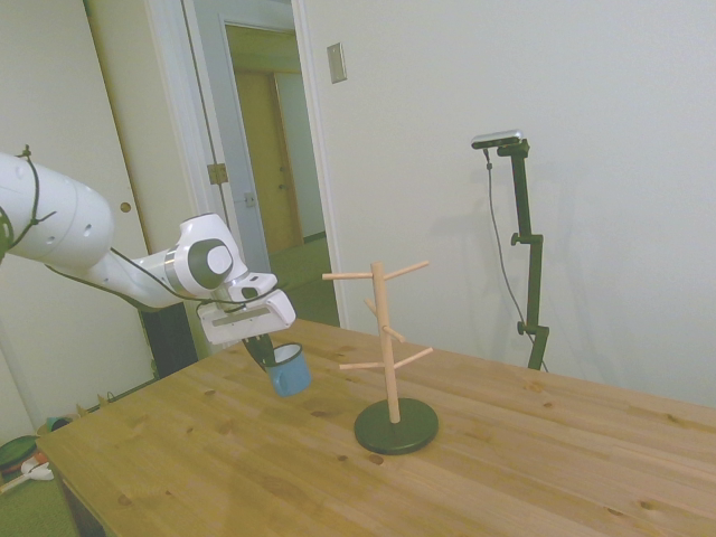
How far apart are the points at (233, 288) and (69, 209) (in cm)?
34.1
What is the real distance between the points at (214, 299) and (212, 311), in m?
0.054
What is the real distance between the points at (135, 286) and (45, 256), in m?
0.224
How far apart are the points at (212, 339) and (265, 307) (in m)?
0.155
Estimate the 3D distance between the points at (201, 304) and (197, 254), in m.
0.205
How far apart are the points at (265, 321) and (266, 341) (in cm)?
5.9
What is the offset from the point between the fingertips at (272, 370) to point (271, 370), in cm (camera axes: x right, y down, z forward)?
0.0, -0.3, -1.4
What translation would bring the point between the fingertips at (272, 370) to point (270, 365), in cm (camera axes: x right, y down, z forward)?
-0.1, -1.6, -1.9
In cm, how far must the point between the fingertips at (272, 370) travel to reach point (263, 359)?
3.4
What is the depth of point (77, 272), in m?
0.599
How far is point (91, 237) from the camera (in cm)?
53.6
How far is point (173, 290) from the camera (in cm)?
73.3
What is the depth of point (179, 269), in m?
0.716
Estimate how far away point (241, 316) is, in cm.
86.6
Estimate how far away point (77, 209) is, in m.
0.515
